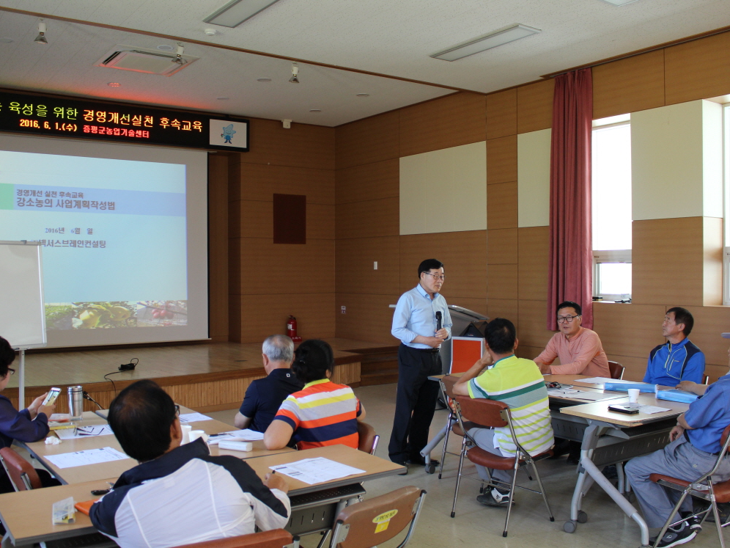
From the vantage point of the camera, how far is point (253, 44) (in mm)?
5905

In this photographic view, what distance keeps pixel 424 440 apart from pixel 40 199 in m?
5.87

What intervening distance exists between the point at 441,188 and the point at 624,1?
3603 millimetres

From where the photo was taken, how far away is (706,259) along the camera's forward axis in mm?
5729

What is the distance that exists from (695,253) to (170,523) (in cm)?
541

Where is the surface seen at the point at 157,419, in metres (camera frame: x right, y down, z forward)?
(-0.57, 0.40, 1.75)

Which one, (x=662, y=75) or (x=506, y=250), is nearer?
(x=662, y=75)

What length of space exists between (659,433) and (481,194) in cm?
418

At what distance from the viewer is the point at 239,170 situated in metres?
9.28

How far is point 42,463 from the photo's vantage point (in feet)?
8.81

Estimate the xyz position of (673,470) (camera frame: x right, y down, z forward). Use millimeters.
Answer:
(1589, 1011, 3311)

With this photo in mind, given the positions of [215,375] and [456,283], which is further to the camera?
[456,283]

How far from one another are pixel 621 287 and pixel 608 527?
3.41 metres

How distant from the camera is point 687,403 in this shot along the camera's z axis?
3.79 meters

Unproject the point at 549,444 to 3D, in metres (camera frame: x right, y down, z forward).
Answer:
(1.07, 0.99, 3.74)

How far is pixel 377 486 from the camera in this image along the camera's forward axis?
436 centimetres

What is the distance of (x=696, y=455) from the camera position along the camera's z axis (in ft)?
10.6

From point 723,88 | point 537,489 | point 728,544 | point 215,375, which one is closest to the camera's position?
point 728,544

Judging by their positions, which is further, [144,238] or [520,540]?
[144,238]

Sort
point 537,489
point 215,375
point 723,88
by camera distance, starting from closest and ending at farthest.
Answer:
point 537,489 < point 723,88 < point 215,375

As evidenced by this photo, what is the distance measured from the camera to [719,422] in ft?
10.4

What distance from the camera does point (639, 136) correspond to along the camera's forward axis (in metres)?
6.15

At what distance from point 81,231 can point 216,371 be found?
2953 millimetres
